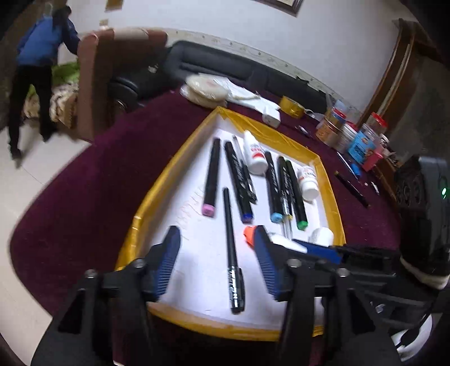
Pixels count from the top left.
I need the actual distance from the black pen @ x=236, y=288 to the yellow-rimmed tray @ x=194, y=303, not the on-screen one. Reply in plain English. Roughly 39 mm in a straight line.
Can I get the width of the white bottle @ x=255, y=159? Reply in plain English. 30 mm, roughly.
What's the distance from my viewpoint to the yellow-rimmed tray @ x=194, y=303? Reply in plain English. Somewhere near 122 mm.
Of the black pen @ x=236, y=288 and the white bottle @ x=255, y=159, which one is farther from the camera? Reply in plain English. Looks like the white bottle.
